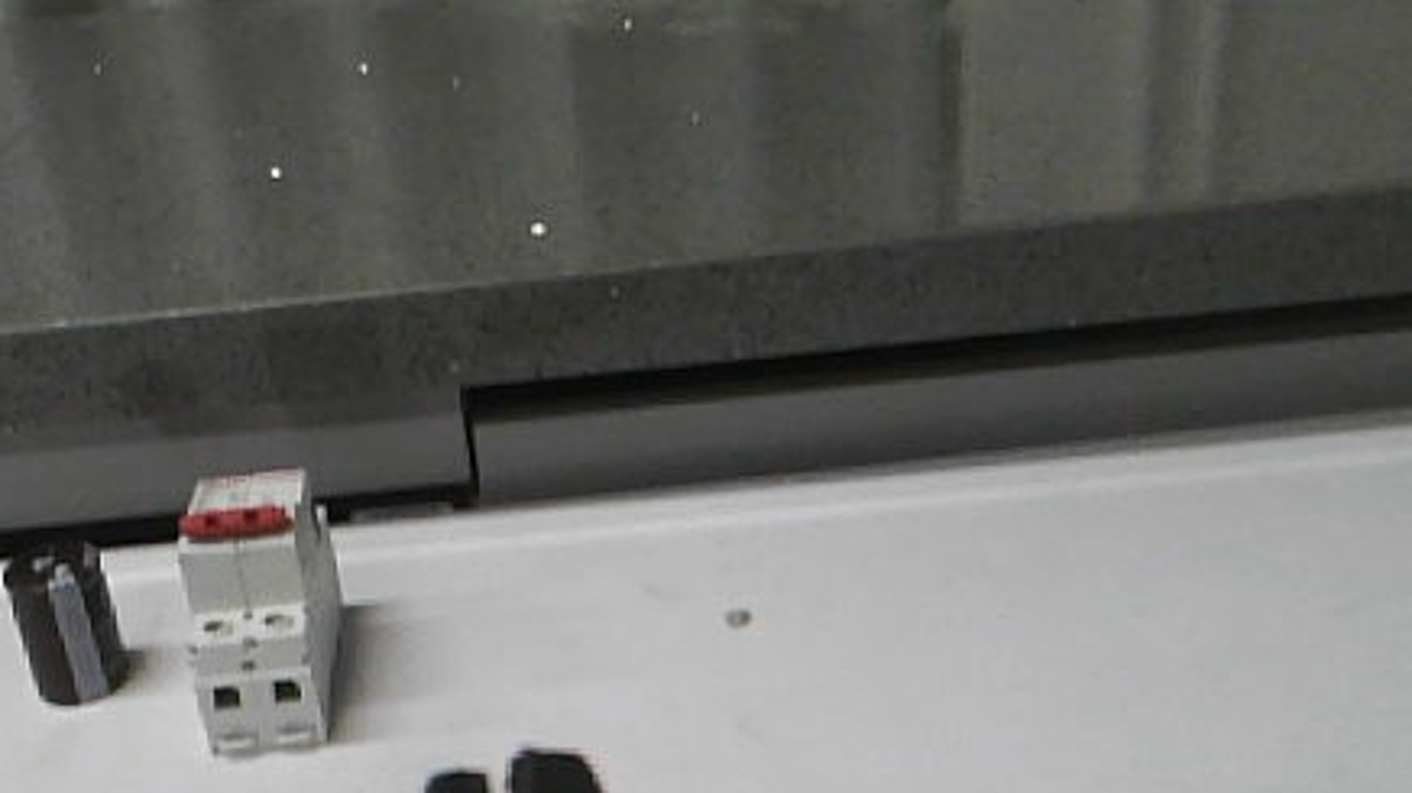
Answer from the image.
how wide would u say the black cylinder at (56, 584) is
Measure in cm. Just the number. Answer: 3
